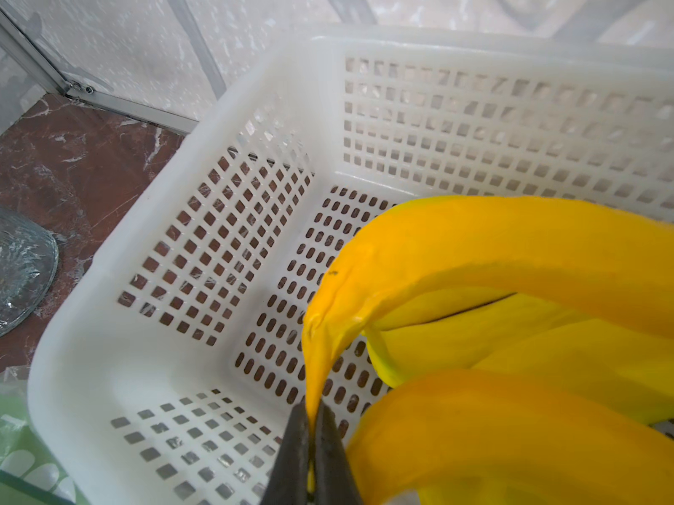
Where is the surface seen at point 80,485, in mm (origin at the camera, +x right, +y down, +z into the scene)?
(-95, 81, 96)

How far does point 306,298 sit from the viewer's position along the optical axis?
0.220 meters

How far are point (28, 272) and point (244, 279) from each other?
0.734 feet

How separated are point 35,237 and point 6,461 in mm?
183

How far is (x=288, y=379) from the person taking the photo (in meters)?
0.196

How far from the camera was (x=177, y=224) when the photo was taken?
0.159 metres

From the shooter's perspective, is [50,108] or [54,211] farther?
[50,108]

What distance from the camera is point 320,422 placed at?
8.3 centimetres

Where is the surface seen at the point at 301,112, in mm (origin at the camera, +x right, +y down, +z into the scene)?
(-28, -99, 216)

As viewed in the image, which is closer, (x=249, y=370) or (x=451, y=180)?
(x=249, y=370)

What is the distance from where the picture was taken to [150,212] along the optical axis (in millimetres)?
147

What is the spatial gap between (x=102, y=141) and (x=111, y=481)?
1.328 feet

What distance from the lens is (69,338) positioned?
0.123 meters

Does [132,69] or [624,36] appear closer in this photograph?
[624,36]

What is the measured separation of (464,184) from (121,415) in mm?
245

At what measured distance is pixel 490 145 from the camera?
19.7cm

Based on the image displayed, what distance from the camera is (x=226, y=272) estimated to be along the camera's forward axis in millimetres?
195

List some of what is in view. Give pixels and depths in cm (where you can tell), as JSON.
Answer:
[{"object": "yellow banana", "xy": [483, 244]}, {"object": "white basket", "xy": [220, 139], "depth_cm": 16.9}]
